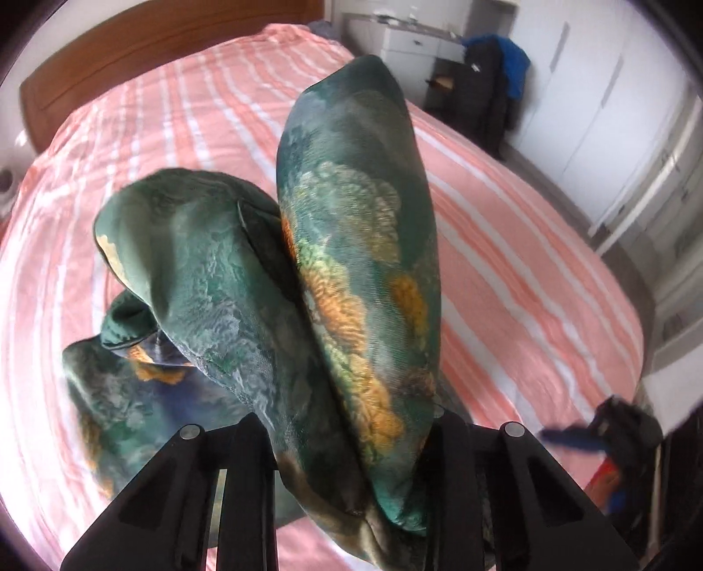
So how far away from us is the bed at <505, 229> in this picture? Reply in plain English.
The bed at <505, 229> appears at a camera distance of 0.443 metres.
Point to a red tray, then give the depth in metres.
I can't see the red tray here.
